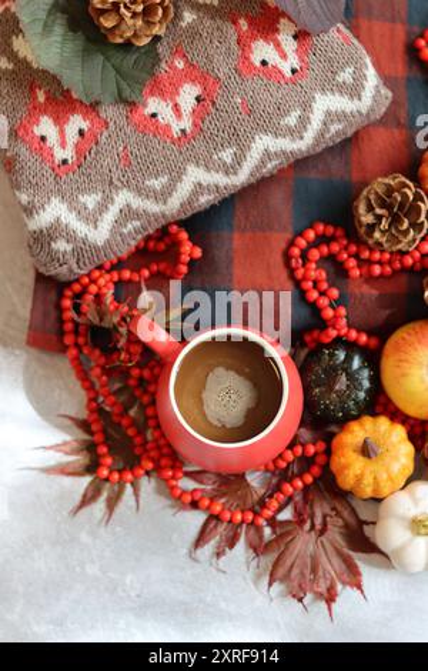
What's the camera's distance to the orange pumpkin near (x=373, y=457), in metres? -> 0.845 metres
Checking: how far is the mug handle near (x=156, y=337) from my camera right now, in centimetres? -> 83.9 centimetres
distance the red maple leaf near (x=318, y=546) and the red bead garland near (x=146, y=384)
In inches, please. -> 6.5 inches
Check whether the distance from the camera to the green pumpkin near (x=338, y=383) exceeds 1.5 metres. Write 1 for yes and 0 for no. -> 0
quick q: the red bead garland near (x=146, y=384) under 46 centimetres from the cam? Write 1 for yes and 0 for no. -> 0
